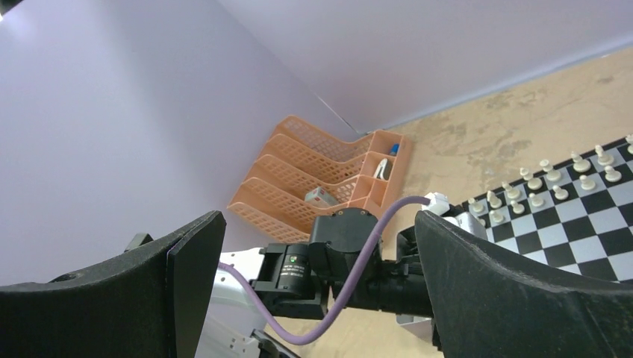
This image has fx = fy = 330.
Which way must you shift to be aligned with the small black-and-white checkered chessboard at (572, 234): left or right?
right
Give the depth of the small black-and-white checkered chessboard relative to the camera. A rough figure will do. Write numbers in words.
four hundred twenty-seven millimetres
